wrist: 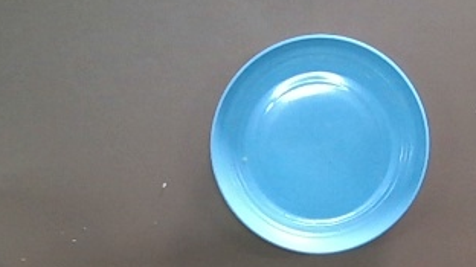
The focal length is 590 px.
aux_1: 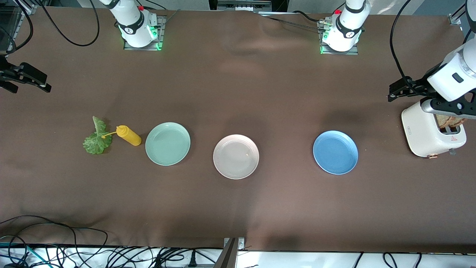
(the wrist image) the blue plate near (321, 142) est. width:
19.8 centimeters
